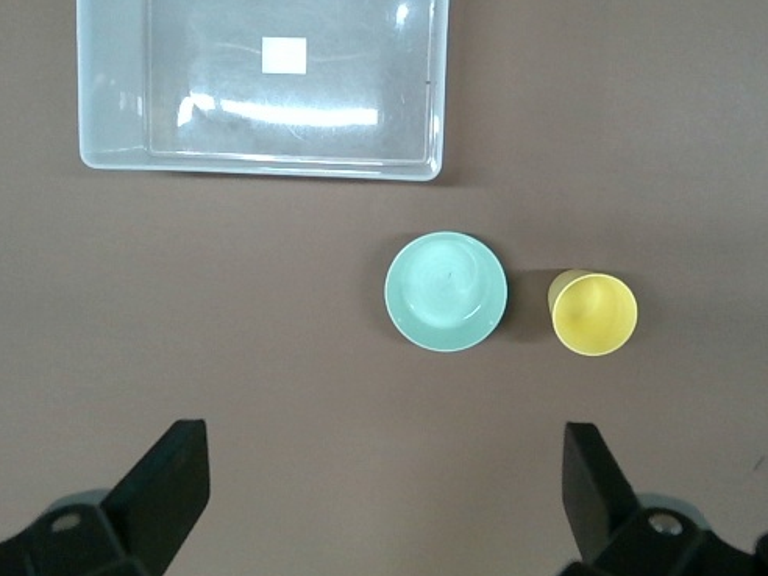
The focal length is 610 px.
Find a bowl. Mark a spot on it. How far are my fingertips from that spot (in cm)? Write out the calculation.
Where the fingertips would meet: at (385, 458), depth ≈ 16.4 cm
Bowl: at (445, 291), depth ≈ 62.8 cm
Forward = object depth - fingertip depth = 62.8 - 16.4 = 46.4 cm
Right of the fingertips ≈ 3.4 cm
Down from the fingertips ≈ 0.1 cm
Straight-line distance = √(forward² + right² + down²) = √(46.4² + 3.4² + 0.1²) = 46.5 cm
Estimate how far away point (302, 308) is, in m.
0.637
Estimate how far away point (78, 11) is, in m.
0.518
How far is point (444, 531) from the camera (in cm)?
65.3
